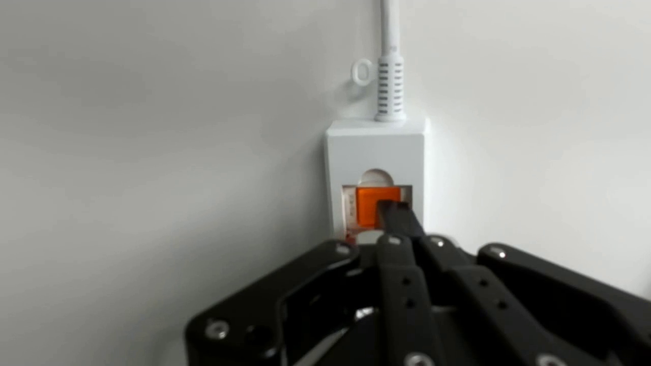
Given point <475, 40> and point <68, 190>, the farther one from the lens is point <68, 190>.
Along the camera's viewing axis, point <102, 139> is 10 inches out.
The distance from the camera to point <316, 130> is 8 inches.
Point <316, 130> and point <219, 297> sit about 6 inches from each other.
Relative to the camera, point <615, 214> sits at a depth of 8 inches.
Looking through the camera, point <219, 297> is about 11 inches away.
